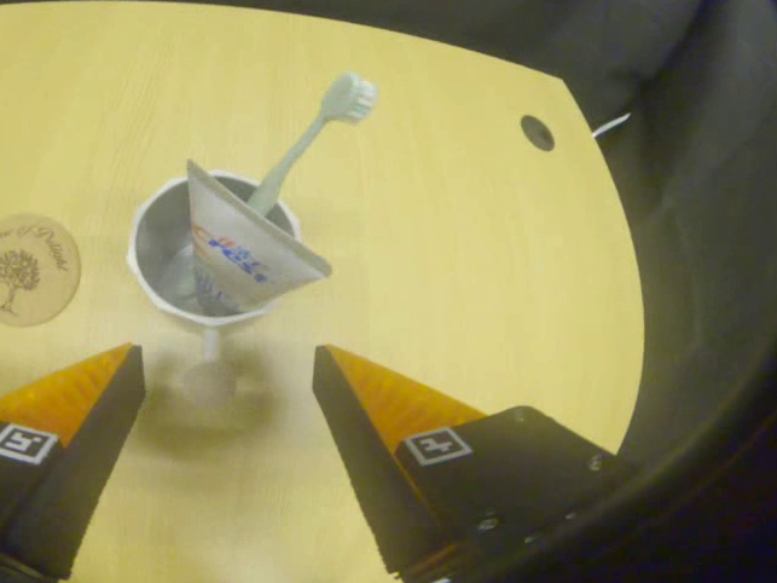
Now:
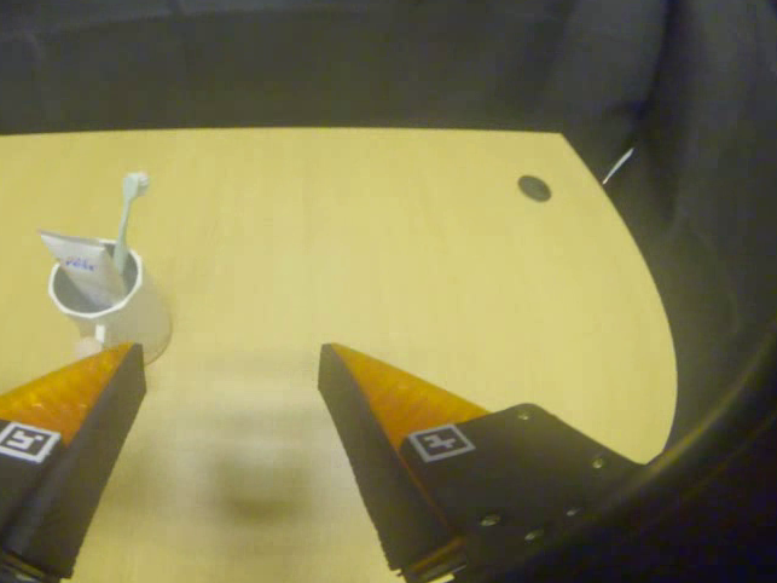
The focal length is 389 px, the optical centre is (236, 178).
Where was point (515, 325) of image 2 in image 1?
[505, 297]
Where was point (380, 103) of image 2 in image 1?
[370, 1]
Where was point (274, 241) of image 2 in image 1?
[225, 152]
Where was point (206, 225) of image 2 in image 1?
[137, 125]
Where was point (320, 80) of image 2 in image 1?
out of view
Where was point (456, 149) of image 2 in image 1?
[452, 70]
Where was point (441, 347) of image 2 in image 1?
[423, 316]
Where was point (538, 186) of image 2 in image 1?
[541, 131]
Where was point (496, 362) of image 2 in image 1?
[480, 340]
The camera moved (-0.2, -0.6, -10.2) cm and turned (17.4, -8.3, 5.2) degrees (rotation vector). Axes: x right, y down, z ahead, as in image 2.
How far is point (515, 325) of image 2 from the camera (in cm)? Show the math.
In image 1: (505, 297)
Lens distortion: too large to triangulate
Depth: about 27.6 cm
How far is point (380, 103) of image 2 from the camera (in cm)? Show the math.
In image 1: (370, 1)
Lens distortion: too large to triangulate
Depth: about 57.6 cm
